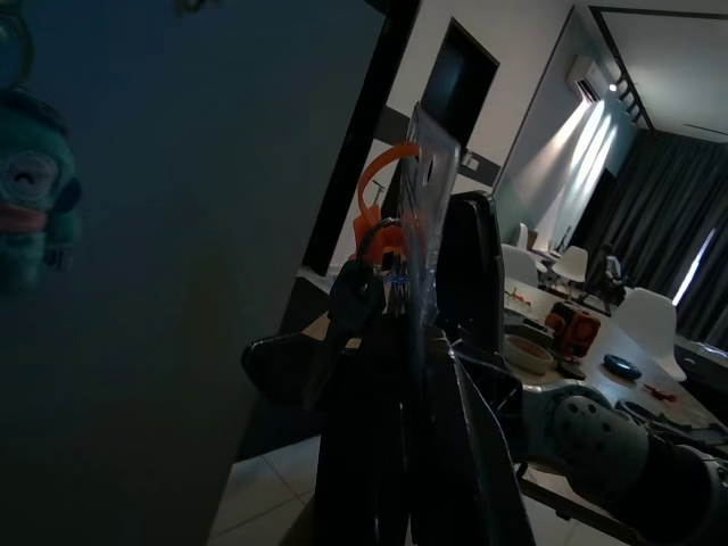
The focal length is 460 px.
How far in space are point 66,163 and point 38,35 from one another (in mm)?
68

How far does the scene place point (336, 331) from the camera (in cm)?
12.8

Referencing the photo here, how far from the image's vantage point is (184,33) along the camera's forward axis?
288 mm

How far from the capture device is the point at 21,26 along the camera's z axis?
228mm

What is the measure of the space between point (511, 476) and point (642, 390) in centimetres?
94.3

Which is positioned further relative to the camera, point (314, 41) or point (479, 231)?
point (314, 41)

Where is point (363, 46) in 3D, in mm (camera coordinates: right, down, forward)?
(-2, -200, 397)

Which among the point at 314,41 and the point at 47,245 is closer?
the point at 47,245

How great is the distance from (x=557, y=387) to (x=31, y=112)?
1.055 ft

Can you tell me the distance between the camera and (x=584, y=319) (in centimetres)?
87.6

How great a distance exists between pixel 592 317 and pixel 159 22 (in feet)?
2.820

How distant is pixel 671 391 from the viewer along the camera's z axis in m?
0.890

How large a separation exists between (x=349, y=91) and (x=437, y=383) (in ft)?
1.236

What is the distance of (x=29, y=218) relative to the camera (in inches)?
8.78

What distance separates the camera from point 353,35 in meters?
0.385

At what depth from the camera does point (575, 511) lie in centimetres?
40.9

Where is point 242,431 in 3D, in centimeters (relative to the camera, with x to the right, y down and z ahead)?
(-12.4, 16.0, 46.0)

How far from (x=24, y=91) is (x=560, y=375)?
2.645 feet

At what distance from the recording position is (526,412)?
26.3cm

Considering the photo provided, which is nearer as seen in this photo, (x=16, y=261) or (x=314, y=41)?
(x=16, y=261)

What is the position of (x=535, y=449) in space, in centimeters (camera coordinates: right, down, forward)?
(9.9, 10.3, 26.5)
